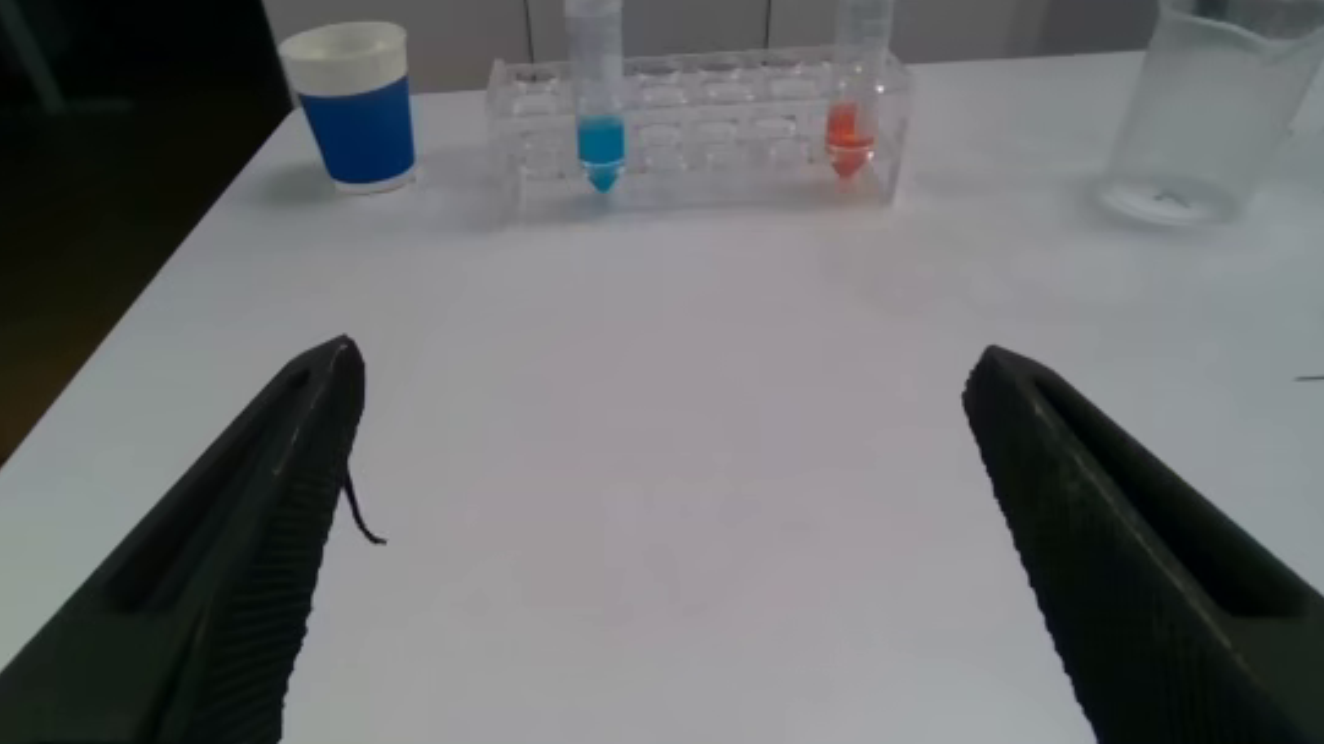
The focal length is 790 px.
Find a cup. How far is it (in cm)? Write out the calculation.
Location: (346, 59)
Opposite edges: (341, 25), (354, 191)
Span in the image = √((354 - 341)² + (191 - 25)²) = 167 px
True span ≈ 10.4 cm
Depth = focal length · true span / span in the image = 790 · 10.4 / 167 = 49.2 cm
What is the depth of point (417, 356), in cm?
38.3
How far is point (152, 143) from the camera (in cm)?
268.6
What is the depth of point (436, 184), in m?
0.527
